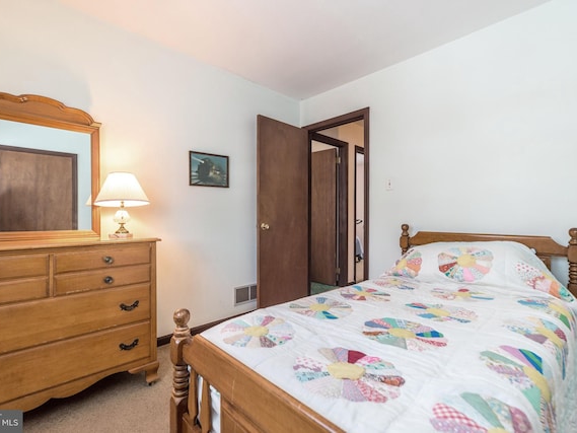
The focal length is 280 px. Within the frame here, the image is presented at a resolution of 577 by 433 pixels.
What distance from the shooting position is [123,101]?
84.2 inches

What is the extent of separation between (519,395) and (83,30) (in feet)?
9.63

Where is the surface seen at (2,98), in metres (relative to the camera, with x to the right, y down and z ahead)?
(-1.70, -0.70, 1.62)

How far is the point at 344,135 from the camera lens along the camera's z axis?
417cm

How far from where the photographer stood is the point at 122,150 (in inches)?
83.4

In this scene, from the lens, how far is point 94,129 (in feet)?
6.44

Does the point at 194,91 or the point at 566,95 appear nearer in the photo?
the point at 566,95

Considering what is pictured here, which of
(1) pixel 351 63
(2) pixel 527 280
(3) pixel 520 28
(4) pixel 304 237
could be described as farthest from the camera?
(4) pixel 304 237

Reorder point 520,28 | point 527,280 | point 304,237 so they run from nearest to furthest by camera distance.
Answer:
point 527,280 → point 520,28 → point 304,237

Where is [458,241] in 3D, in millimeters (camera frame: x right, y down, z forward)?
(1289, 192, 2217)

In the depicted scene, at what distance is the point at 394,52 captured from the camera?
2476mm

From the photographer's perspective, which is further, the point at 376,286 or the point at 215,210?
the point at 215,210

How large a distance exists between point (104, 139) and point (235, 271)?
1616mm

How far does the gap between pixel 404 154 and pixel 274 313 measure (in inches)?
79.8

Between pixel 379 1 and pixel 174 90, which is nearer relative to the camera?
pixel 379 1

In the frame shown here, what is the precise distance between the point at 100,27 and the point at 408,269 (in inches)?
111

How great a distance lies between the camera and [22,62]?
5.62 feet

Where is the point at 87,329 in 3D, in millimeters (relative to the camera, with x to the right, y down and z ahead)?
(-1139, 637, 1563)

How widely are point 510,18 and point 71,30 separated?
10.1 ft

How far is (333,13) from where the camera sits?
1965mm

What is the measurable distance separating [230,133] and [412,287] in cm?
211

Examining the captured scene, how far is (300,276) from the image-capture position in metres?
3.24

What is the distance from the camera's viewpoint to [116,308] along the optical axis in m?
1.68
